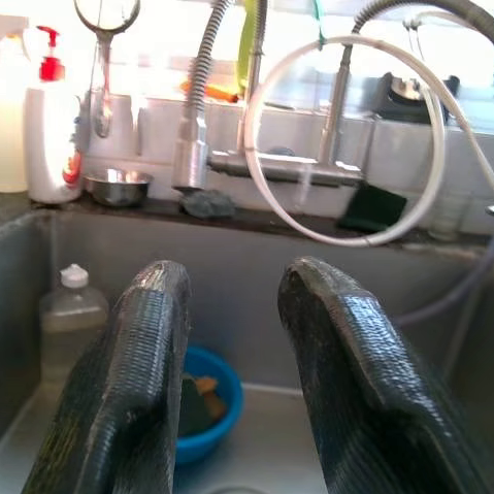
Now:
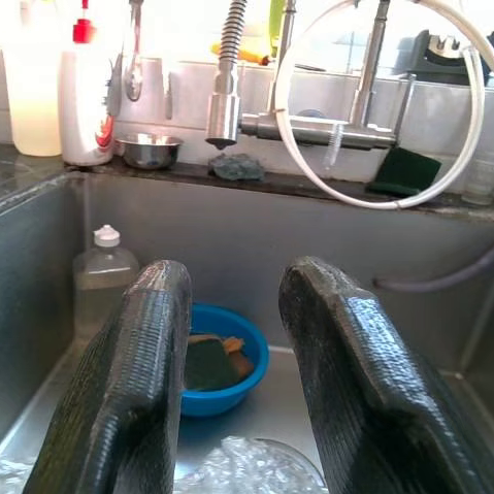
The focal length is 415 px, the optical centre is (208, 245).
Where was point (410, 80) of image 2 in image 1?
[375, 120]
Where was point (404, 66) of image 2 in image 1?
[369, 106]
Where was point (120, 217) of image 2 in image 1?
[88, 256]
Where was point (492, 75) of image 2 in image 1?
[451, 116]
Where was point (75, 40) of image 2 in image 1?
[43, 78]
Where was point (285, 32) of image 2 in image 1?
[252, 73]
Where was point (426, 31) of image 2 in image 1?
[389, 73]
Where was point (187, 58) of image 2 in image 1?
[157, 95]
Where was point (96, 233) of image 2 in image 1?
[63, 273]
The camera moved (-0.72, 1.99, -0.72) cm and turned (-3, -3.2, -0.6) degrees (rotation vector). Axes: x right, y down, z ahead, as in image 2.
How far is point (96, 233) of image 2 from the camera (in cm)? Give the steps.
Same point in image 1: (63, 273)
Lens distortion: small
Corrected for the turn = (63, 273) rotated by (3, 3.2, 0.6) degrees = (89, 250)
Shift in y = 250 − 233 = 17 px
Pixels from centre = 250 − 245 = 5 px
Depth = (focal length × move down − pixels from centre × move ahead) / shift = (415 × 1.99 − 5 × (-0.72)) / 17 = (825.85 − (-3.6)) / 17 = 829.45 / 17 = 48.8 cm
